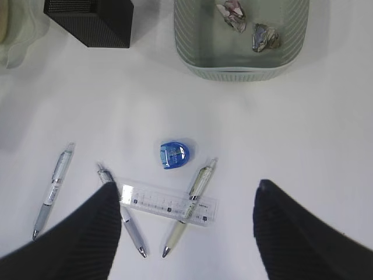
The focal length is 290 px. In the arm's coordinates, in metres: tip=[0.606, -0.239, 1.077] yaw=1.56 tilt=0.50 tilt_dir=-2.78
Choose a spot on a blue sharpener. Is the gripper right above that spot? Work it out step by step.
Blue sharpener: pixel (174, 154)
Going straight down, the gripper lands at: (220, 154)
Error right in the picture ≈ -0.063 m
Error up in the picture ≈ -0.001 m
Picture right, in the arm's axes = (cos(yaw), sin(yaw)) = (cos(1.56), sin(1.56)) = (0.011, 1.000)
Picture up, in the arm's axes = (-sin(yaw), cos(yaw)) = (-1.000, 0.011)
Move = error right × picture right + error up × picture up = -0.063 × (0.011, 1.000) + (-0.001) × (-1.000, 0.011) = (0.000, -0.063) m
Goal = tip + move = (0.606, -0.239) + (0.000, -0.063) = (0.606, -0.302) m
Length of the move = √(0.000² + (-0.063)²) = 0.063 m
Lined up (within 0.02 m)? 0.063 ≥ 0.02, so no
